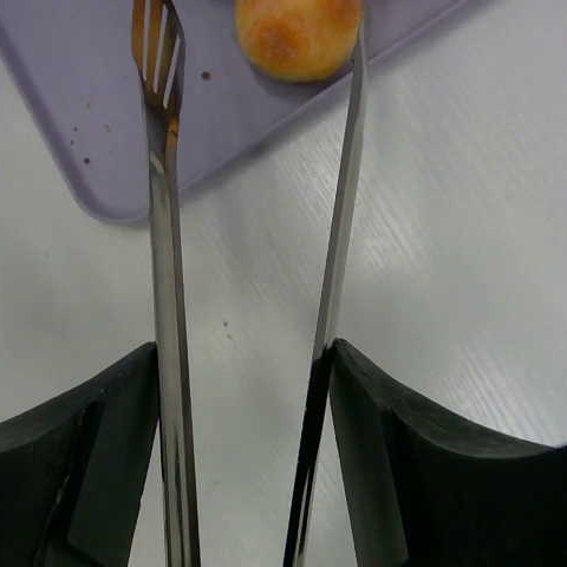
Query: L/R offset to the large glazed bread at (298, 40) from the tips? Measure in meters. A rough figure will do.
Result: 0.02 right
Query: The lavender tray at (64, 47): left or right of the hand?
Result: left
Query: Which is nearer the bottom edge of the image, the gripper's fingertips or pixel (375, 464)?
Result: pixel (375, 464)
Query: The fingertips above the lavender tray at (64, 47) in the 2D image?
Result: no
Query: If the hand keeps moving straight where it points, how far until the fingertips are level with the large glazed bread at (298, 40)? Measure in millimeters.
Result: 138
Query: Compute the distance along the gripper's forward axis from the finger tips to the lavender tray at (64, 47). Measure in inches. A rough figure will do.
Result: 8
